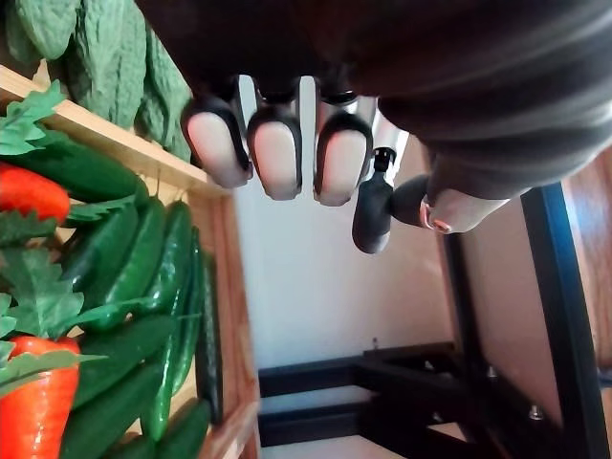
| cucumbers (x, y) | [143, 258] |
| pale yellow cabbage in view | no |
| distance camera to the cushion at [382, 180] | not in frame |
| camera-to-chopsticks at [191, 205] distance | not in frame |
